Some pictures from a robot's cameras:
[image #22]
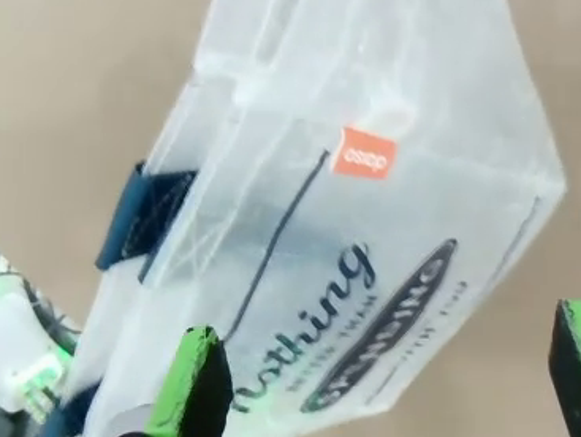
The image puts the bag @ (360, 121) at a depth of 20.2 centimetres.
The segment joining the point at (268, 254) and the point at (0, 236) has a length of 52.4 centimetres.
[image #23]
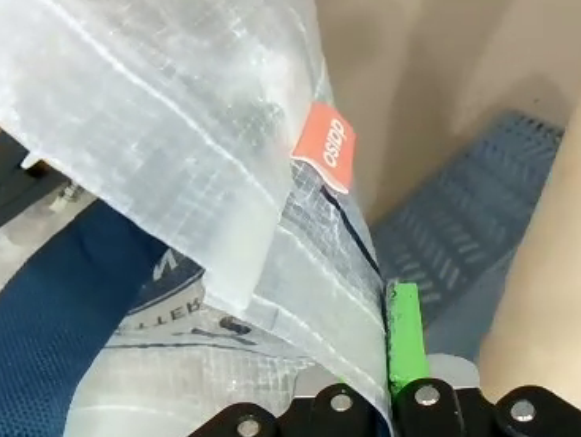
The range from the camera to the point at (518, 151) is 33.9 centimetres.
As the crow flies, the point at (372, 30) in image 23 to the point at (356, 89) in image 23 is 4.0 centimetres.
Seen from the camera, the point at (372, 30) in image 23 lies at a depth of 35.2 centimetres.
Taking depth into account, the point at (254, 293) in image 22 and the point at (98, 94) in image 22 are 35.5 centimetres apart.
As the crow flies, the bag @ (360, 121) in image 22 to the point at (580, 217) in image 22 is 25.1 centimetres.
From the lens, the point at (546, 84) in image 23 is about 38.5 centimetres away.
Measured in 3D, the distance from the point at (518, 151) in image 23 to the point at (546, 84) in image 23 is 8.5 centimetres.
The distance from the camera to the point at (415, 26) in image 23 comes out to 35.4 centimetres.
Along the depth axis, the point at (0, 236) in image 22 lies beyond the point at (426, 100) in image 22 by 39.7 centimetres.
